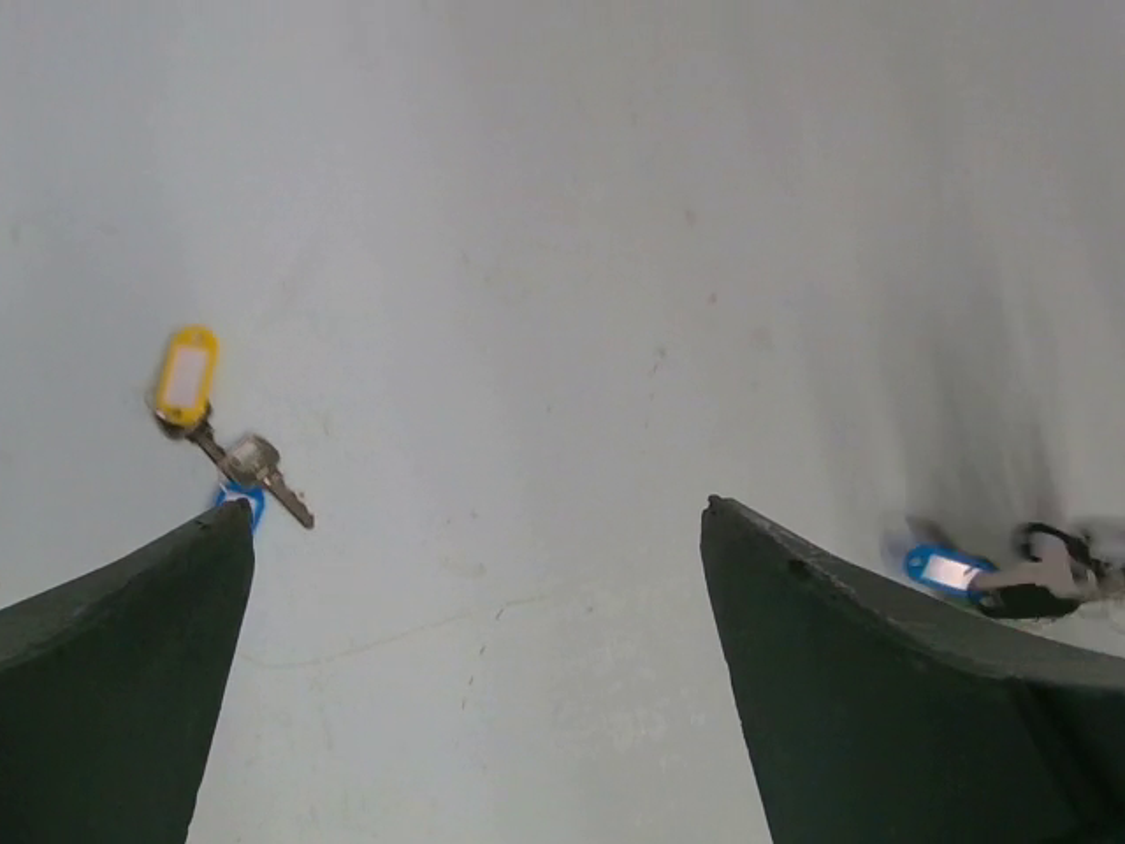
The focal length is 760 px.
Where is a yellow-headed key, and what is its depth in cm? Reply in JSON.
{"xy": [181, 394], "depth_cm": 35.9}
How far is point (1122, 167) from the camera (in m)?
0.517
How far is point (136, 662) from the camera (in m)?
0.098
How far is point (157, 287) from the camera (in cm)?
37.0
